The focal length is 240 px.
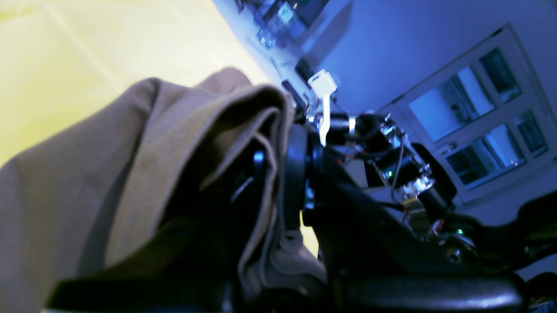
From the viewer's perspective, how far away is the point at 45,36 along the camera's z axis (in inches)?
7.79

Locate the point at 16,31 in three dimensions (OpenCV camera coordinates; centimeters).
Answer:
(-20.0, -9.5, 18.1)

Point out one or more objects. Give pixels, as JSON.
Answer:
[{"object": "brown fabric", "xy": [141, 173]}]

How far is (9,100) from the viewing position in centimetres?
15.3

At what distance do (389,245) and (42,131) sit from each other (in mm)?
212

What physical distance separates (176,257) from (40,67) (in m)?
0.22

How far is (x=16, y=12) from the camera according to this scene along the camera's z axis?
189 mm

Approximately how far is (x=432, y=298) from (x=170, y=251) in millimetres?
55

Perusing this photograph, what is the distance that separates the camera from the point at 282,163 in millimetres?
93

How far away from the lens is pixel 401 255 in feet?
0.18

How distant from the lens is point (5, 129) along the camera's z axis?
14.2 cm

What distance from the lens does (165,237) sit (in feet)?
0.20

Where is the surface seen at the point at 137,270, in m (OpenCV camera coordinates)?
(-0.030, 0.024, 0.050)

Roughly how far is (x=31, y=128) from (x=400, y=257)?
0.707 feet

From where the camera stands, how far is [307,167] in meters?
0.10
